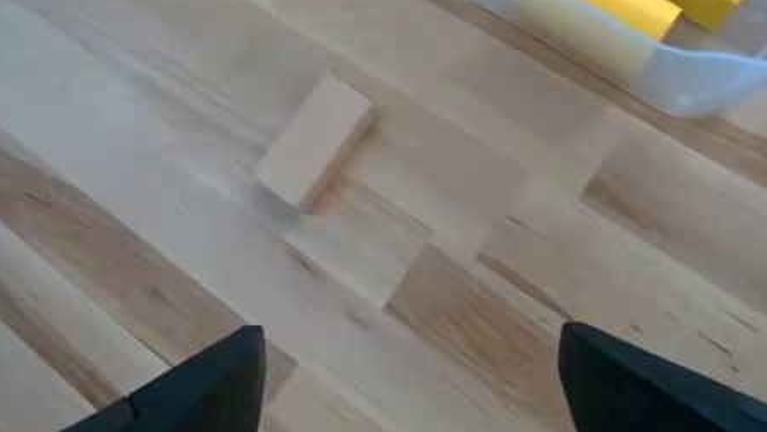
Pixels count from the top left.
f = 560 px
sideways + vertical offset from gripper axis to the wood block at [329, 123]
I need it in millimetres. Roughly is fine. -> left 27 / up 20
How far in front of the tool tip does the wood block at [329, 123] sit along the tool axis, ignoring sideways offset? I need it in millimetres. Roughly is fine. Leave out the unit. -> 171
